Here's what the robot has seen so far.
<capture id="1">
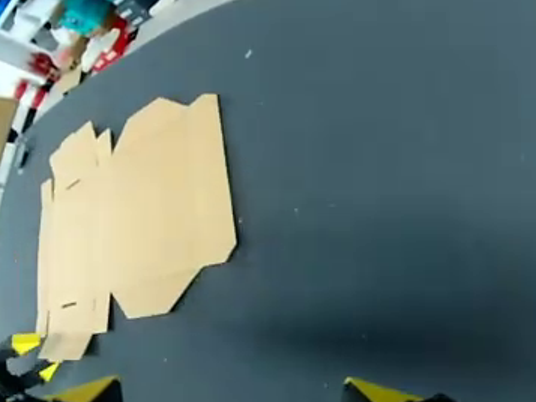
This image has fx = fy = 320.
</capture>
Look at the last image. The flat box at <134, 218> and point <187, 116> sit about 13.3 centimetres from each other.
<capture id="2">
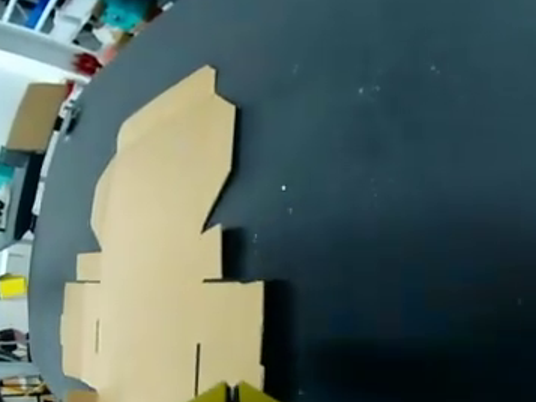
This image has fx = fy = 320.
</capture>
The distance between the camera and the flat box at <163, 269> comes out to 26.7 centimetres.
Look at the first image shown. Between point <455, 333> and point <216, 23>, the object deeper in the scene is point <216, 23>.
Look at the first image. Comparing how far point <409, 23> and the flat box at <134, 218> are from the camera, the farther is the flat box at <134, 218>.
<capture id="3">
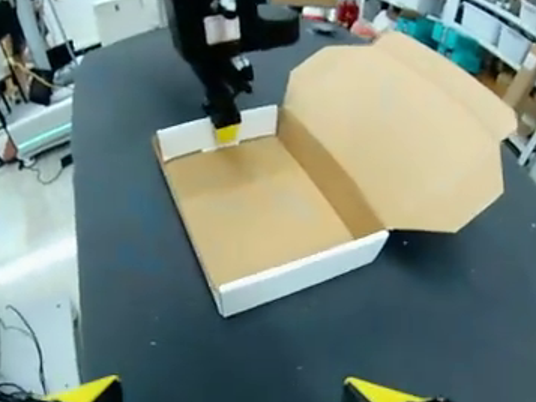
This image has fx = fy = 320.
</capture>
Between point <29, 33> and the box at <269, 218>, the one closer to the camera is the box at <269, 218>.
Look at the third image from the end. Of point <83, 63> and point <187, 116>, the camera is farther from point <83, 63>.
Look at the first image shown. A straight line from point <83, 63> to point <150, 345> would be 269.7 centimetres long.
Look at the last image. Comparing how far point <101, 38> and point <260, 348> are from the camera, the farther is point <101, 38>.
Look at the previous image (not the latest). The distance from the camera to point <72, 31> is 248.9 centimetres.
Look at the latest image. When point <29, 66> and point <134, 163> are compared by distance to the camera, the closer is point <134, 163>.
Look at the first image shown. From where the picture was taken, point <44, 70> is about 264.3 centimetres away.
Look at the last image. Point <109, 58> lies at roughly 58.1 centimetres from the camera.
